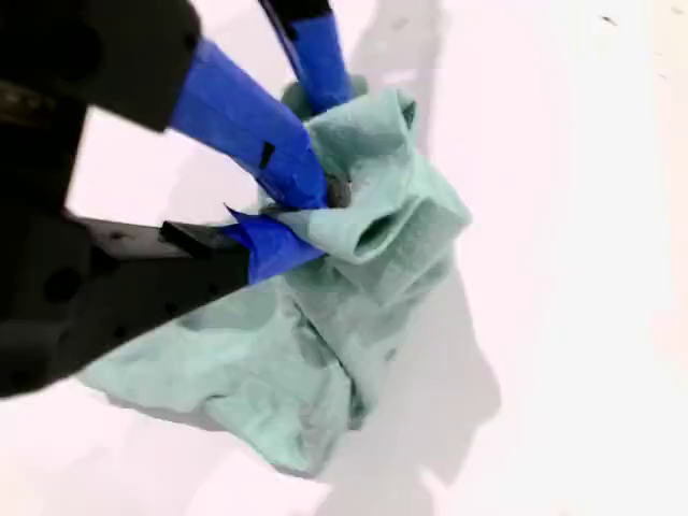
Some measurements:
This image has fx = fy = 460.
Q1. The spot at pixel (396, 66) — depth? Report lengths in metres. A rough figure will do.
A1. Looking through the camera, the spot at pixel (396, 66) is about 0.24 metres away.

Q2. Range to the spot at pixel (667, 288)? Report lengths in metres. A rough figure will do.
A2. From where the picture was taken, the spot at pixel (667, 288) is about 0.15 metres away.

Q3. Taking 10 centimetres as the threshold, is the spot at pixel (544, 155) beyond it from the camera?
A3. yep

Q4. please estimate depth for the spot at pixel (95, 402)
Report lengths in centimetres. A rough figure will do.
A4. The distance from the camera to the spot at pixel (95, 402) is 24 centimetres.

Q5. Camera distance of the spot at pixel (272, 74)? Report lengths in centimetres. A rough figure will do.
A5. From the lens, the spot at pixel (272, 74) is about 28 centimetres away.

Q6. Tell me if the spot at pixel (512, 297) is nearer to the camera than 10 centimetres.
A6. nope

